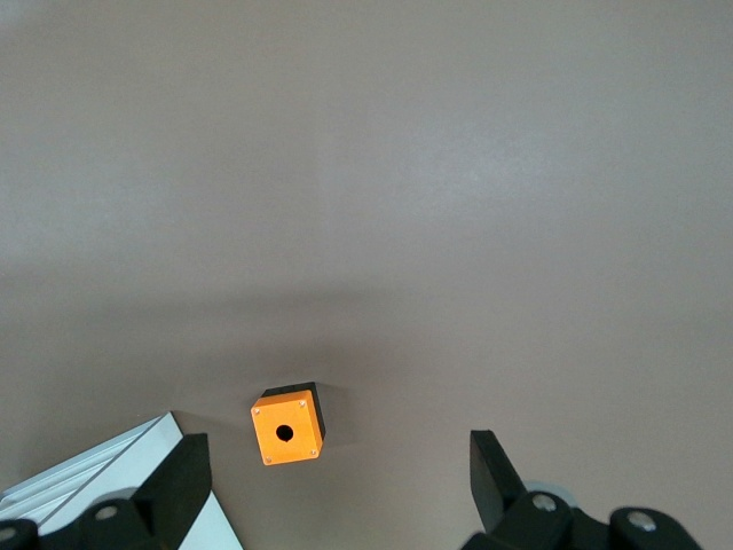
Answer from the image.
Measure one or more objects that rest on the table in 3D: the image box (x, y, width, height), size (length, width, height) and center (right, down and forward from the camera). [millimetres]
orange and black cube: [251, 382, 74, 83]; [87, 80, 60]; [-96, 188, 579] mm

